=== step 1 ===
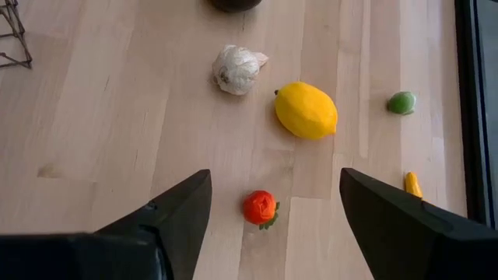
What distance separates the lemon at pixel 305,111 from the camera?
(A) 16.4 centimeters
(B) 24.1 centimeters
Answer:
B
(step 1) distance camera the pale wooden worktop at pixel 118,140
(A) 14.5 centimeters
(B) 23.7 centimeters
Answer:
B
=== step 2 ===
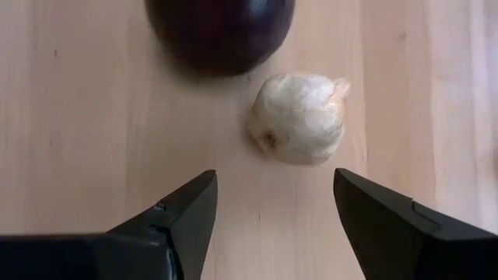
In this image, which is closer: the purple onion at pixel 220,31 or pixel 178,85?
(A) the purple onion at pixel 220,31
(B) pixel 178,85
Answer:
A
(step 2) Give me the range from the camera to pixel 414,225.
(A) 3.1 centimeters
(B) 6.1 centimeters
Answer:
B
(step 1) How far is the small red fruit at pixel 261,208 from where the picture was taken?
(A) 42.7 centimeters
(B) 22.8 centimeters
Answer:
B
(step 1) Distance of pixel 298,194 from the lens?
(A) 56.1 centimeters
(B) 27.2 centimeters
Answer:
B
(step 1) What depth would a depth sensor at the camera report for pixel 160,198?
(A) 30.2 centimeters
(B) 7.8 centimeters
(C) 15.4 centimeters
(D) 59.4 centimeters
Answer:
B
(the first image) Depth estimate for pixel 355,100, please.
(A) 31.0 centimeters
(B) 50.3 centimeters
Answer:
A
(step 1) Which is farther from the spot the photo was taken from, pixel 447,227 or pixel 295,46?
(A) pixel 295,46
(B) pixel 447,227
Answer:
A
